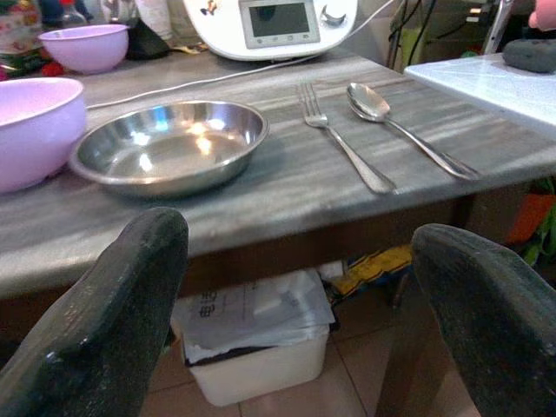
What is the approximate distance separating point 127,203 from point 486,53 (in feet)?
2.063

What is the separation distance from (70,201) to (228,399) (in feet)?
2.350

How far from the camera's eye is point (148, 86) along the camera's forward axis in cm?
51.0

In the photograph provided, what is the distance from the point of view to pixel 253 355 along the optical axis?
0.725 m

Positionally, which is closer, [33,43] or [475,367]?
[475,367]

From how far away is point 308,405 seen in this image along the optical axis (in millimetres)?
831

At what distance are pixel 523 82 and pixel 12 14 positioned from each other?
2.642 feet

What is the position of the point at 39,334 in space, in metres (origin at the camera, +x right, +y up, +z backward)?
(-0.039, -0.020, -0.057)

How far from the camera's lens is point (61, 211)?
26.7cm

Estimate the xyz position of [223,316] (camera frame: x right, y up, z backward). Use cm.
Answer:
(-12.2, -22.6, -73.8)

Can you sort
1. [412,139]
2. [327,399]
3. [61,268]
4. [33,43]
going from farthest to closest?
1. [327,399]
2. [33,43]
3. [412,139]
4. [61,268]

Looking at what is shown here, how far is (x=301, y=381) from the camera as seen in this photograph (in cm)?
86.2

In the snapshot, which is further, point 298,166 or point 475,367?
point 298,166

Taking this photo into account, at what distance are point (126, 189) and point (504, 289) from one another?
239 mm

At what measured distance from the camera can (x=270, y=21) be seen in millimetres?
564

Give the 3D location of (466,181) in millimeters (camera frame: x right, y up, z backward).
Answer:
(145, 22, -277)

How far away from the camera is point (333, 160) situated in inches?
12.14

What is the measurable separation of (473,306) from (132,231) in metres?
0.076

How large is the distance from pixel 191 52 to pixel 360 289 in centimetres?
69.2

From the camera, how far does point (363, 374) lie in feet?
2.877

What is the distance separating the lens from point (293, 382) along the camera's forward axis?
854mm

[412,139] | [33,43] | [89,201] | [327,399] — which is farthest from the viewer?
[327,399]

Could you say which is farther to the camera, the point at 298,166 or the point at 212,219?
the point at 298,166
